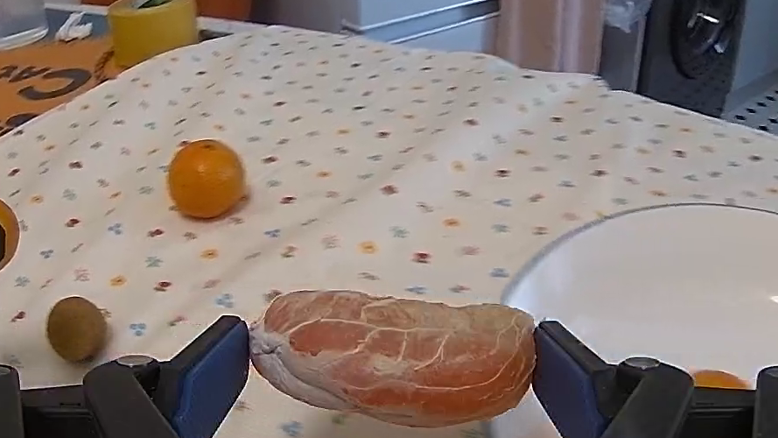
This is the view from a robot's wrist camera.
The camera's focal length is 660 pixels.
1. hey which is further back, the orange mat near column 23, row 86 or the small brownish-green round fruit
the orange mat
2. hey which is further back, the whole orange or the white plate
the whole orange
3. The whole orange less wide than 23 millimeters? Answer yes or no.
no
